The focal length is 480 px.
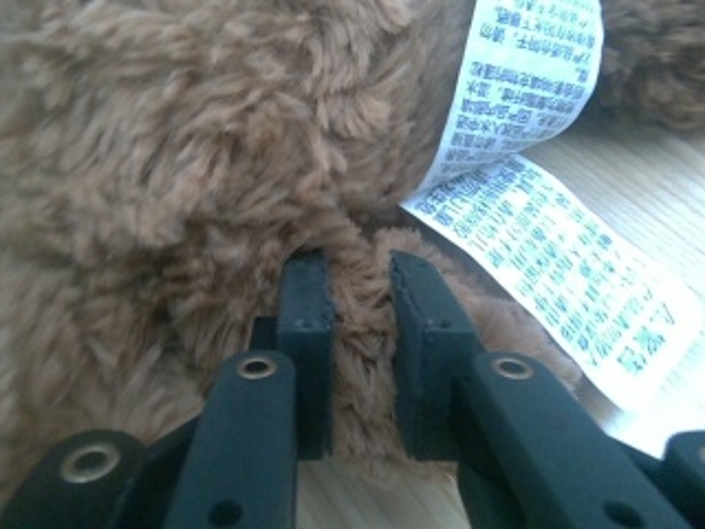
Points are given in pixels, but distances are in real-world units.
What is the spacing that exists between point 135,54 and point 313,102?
0.034 metres

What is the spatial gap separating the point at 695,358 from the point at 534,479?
10.1 cm

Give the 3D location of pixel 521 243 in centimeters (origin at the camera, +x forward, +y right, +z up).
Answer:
(13.0, 4.4, 0.5)

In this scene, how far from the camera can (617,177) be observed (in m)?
0.154

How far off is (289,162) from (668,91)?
118 mm

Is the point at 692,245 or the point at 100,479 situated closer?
the point at 100,479

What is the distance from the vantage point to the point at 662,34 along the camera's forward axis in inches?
5.45

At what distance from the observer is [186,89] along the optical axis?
0.285 ft

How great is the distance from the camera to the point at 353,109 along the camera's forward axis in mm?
109

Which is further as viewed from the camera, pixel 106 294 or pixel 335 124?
pixel 335 124

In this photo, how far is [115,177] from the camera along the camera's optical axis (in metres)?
0.085

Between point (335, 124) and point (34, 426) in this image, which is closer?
point (34, 426)

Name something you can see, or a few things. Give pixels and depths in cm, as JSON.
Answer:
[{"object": "white label", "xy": [529, 170], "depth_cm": 13.0}]

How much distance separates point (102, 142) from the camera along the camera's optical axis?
0.280ft

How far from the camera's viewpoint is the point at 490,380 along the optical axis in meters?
0.069

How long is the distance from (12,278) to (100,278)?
16mm

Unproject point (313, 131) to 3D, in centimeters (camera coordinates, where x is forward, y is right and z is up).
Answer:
(10.0, -0.8, 2.8)

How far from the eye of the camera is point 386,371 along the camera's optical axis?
0.298 feet
